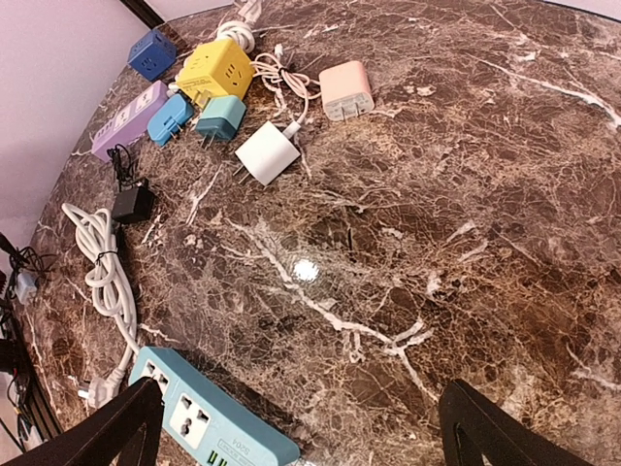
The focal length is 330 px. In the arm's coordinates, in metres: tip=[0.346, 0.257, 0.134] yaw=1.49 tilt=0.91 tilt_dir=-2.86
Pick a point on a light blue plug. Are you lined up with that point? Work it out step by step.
Light blue plug: at (208, 422)
Where the gripper would land if lowered straight down: (383, 380)
Error right in the picture: about -0.118 m
Error up in the picture: about -0.035 m
Picture right, in the arm's axes = (cos(yaw), sin(yaw)) = (cos(1.49), sin(1.49)) = (0.081, 0.997)
Picture up, in the arm's axes = (-sin(yaw), cos(yaw)) = (-0.997, 0.081)
Move = error right * picture right + error up * picture up = -0.118 * (0.081, 0.997) + (-0.035) * (-0.997, 0.081) = (0.025, -0.120) m
Goal = tip + move = (0.346, 0.257) + (0.025, -0.120) = (0.371, 0.137) m
Distance to move = sqrt(0.025^2 + (-0.120)^2) = 0.123 m
Lined up (within 0.02 m)? 0.123 >= 0.02, so no
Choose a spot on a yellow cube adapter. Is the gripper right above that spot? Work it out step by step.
Yellow cube adapter: at (218, 70)
Where the gripper would land if lowered straight down: (383, 380)
Error right in the picture: about -0.127 m
Error up in the picture: about 0.287 m
Picture right, in the arm's axes = (cos(yaw), sin(yaw)) = (cos(1.49), sin(1.49)) = (0.081, 0.997)
Picture up, in the arm's axes = (-sin(yaw), cos(yaw)) = (-0.997, 0.081)
Move = error right * picture right + error up * picture up = -0.127 * (0.081, 0.997) + 0.287 * (-0.997, 0.081) = (-0.296, -0.103) m
Goal = tip + move = (0.346, 0.257) + (-0.296, -0.103) = (0.050, 0.154) m
Distance to move = sqrt((-0.296)^2 + (-0.103)^2) = 0.313 m
Lined up (within 0.02 m)? 0.313 >= 0.02, so no
